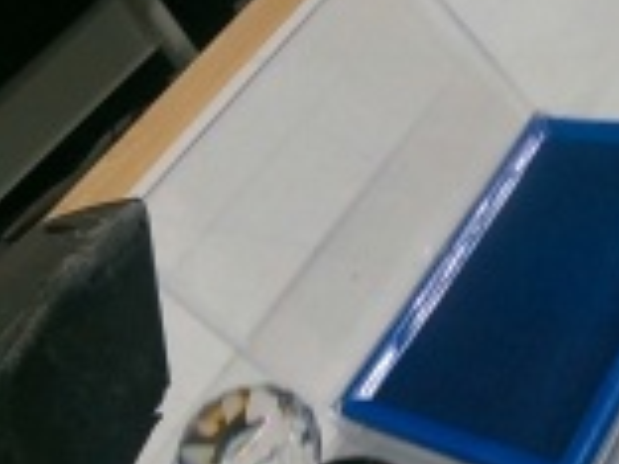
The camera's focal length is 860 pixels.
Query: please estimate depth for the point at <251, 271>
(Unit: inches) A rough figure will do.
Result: around 10 inches
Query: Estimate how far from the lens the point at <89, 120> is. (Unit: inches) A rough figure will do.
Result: around 73 inches
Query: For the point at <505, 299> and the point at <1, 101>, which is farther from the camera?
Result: the point at <1, 101>
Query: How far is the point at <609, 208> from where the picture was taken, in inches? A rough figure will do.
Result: around 10 inches
